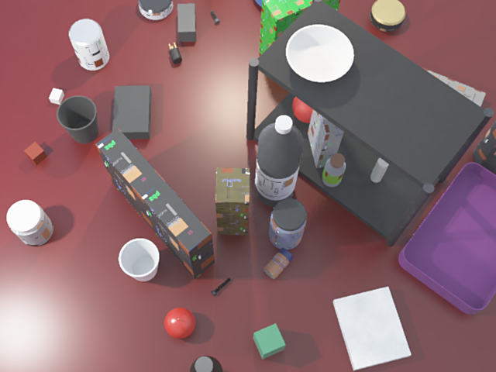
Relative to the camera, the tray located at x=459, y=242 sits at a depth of 1.43 m.
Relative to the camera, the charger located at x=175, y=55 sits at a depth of 1.57 m.
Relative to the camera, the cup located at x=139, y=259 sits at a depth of 1.40 m.
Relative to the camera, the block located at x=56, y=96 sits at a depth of 1.53 m.
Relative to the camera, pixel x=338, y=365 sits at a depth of 1.32 m.
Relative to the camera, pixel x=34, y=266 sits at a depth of 1.39 m.
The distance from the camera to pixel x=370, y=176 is 1.47 m.
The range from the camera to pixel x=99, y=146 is 1.29 m.
